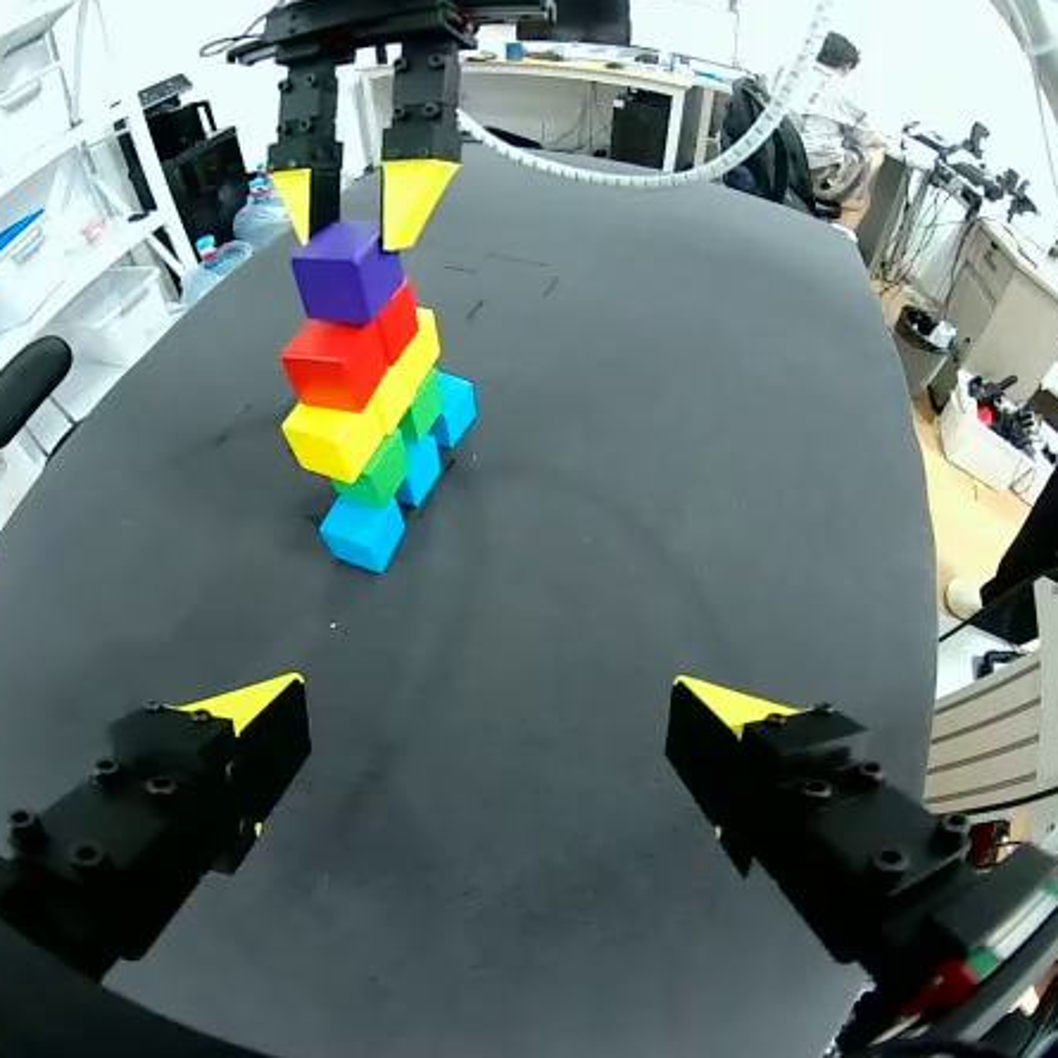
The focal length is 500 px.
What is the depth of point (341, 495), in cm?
24.6
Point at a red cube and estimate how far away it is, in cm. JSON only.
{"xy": [334, 360], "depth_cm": 18.0}
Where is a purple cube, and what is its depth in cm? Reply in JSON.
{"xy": [350, 276], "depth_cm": 16.3}
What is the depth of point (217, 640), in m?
0.236
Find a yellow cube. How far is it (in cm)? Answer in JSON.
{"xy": [334, 443], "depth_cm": 19.6}
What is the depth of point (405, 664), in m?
0.229
